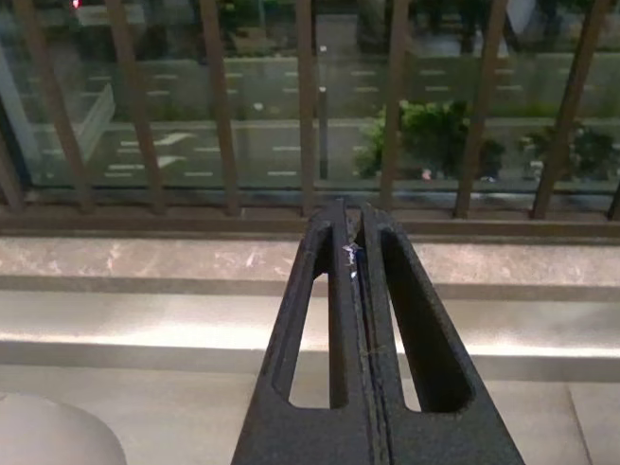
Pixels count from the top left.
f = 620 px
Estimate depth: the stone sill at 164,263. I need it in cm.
103.4 centimeters.
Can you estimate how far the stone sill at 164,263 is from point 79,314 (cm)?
22.3 centimeters.
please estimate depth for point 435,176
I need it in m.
1.031 meters.
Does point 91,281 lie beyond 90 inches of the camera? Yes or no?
No.
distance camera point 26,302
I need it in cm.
110.7 centimeters.
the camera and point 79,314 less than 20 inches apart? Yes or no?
No.
